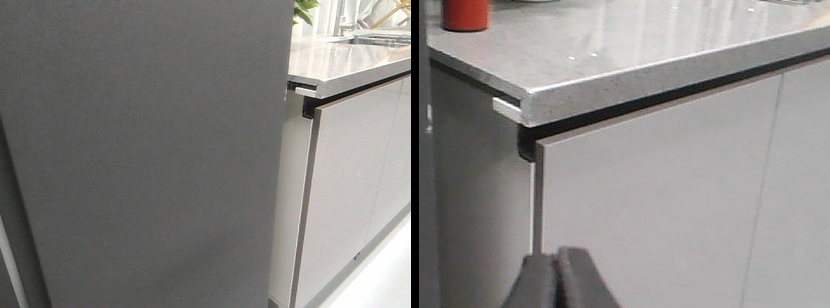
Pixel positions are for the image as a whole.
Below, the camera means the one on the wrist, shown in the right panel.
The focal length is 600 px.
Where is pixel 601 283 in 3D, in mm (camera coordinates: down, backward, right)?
(21, -98, -4)

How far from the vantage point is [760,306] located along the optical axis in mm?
1283

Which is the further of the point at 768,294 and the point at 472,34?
the point at 768,294

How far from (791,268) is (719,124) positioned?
0.54 meters

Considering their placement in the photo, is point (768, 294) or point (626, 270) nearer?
point (626, 270)

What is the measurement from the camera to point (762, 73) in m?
1.00

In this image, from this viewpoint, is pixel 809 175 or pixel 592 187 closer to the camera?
pixel 592 187

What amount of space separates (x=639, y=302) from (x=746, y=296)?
0.36 m

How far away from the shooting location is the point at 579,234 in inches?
30.83

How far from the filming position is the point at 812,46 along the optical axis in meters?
1.03

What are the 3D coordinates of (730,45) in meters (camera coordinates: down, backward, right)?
(-0.156, -0.872, 0.151)

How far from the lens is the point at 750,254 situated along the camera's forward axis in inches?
45.89

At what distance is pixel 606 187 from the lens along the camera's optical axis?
0.79 meters

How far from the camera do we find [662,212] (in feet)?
2.94

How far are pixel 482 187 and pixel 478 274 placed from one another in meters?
0.15

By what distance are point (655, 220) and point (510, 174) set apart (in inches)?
10.01

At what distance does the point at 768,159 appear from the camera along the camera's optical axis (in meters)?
1.09
